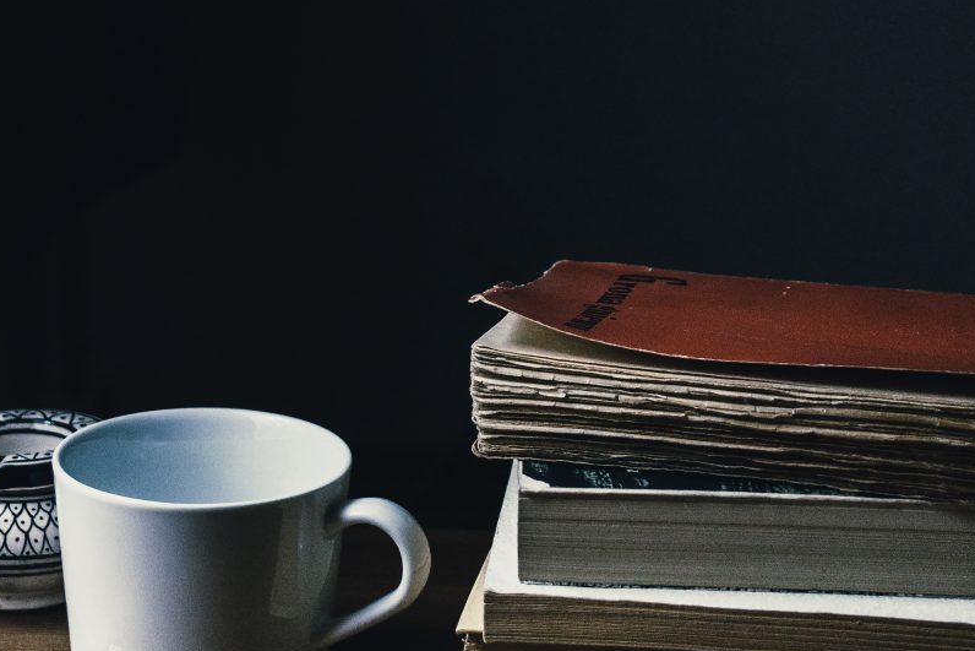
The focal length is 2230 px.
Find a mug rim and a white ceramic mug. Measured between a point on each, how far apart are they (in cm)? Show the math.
Mug rim: at (202, 504), depth: about 66.9 cm
White ceramic mug: at (212, 563), depth: about 63.3 cm
Difference in the image plane: about 1.1 cm
Depth difference = 66.9 - 63.3 = 3.6 cm
Total distance = sqrt(difference in the image plane^2 + depth difference^2) = sqrt(1.1^2 + 3.6^2) = 3.8 cm
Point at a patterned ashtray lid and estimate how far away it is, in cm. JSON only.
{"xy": [3, 446], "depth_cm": 77.6}
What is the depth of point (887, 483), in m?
0.621
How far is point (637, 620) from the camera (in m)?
0.625
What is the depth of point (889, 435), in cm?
62.0
